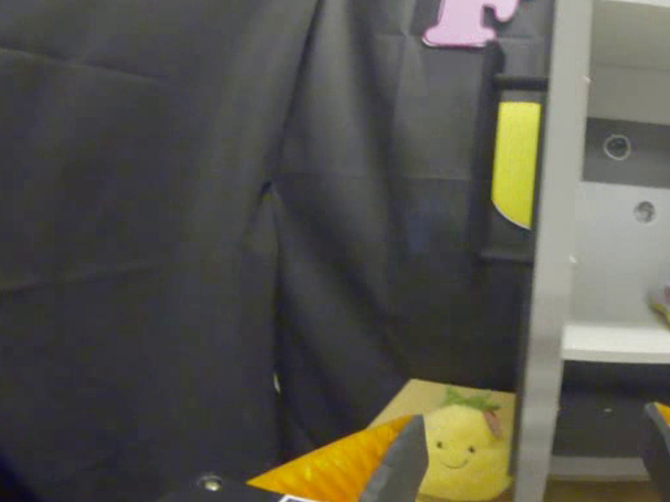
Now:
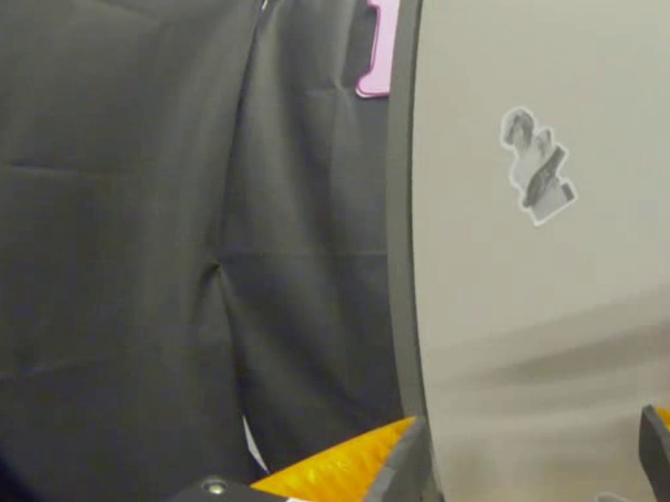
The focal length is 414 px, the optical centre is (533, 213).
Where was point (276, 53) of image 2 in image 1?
[346, 1]
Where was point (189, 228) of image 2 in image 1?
[254, 145]
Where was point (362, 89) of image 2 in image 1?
[429, 39]
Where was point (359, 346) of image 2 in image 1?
[402, 262]
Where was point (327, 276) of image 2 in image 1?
[381, 196]
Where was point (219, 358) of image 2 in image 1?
[264, 269]
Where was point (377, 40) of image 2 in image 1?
[446, 0]
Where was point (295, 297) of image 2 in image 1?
[347, 214]
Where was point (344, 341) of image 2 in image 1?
[388, 256]
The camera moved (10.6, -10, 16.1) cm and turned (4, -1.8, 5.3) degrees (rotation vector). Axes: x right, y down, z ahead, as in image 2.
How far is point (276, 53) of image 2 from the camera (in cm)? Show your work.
Same point in image 1: (346, 1)
Lens distortion: too large to triangulate
Depth by eye ≈ 85.1 cm
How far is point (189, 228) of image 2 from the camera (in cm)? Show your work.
Same point in image 1: (254, 145)
Lens distortion: too large to triangulate
Depth by eye ≈ 66.9 cm
